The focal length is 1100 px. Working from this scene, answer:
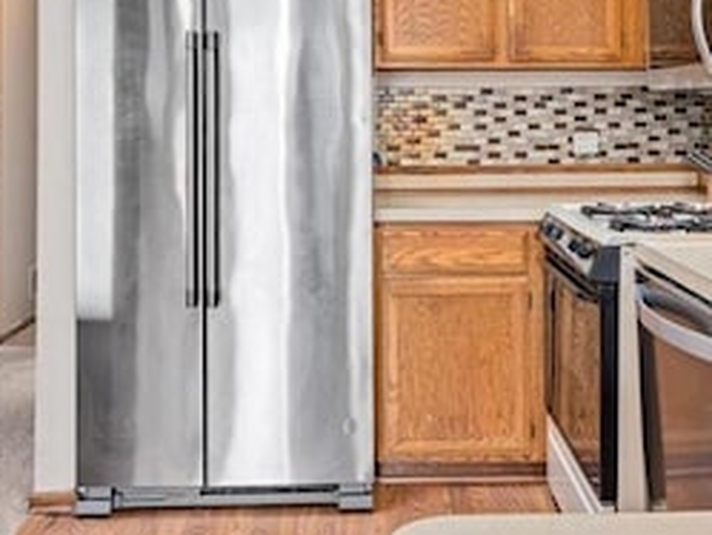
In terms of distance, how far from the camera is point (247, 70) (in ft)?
10.9

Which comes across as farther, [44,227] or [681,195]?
[681,195]

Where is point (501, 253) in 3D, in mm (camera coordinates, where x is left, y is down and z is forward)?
(-479, -51, 3609)

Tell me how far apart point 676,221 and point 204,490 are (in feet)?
5.33

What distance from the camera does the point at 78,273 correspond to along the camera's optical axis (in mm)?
3378

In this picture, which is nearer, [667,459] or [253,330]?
[667,459]

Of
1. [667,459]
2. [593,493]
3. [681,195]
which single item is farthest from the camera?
[681,195]

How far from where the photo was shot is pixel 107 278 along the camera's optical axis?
3380mm

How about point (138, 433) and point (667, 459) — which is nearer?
point (667, 459)

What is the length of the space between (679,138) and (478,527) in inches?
142

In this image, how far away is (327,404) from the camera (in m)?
3.44

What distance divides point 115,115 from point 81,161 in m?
0.17

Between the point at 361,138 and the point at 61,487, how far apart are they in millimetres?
1416

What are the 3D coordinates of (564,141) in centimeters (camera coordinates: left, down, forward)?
(-80, -48, 418)

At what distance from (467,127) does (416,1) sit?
582mm

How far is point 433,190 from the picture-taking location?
4.22 m

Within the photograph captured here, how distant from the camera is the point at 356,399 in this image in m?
3.44

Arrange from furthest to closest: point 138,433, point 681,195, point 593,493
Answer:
point 681,195, point 138,433, point 593,493

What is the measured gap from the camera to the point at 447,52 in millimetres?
3848

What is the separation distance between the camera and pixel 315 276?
11.1 ft

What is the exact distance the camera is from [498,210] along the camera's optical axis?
12.6 ft

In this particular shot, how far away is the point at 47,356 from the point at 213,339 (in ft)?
1.72

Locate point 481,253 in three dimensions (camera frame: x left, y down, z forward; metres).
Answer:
(-0.41, -0.05, 3.61)
